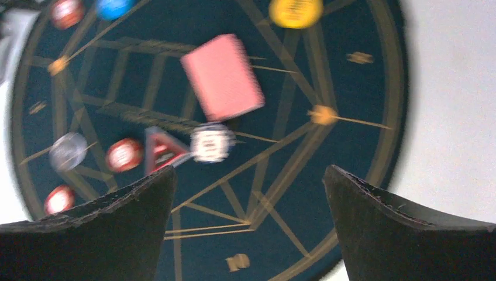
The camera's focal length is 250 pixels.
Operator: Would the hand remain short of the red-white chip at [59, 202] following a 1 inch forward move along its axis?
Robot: Yes.
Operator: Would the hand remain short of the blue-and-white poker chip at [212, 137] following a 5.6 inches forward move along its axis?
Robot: No.
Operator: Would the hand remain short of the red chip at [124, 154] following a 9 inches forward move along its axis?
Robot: No.
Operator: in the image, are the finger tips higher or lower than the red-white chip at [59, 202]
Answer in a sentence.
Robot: The finger tips are higher in the image.
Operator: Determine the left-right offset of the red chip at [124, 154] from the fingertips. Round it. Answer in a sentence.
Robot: Centering the tool tip on the red chip at [124, 154] calls for a sideways translation of 7 inches left.
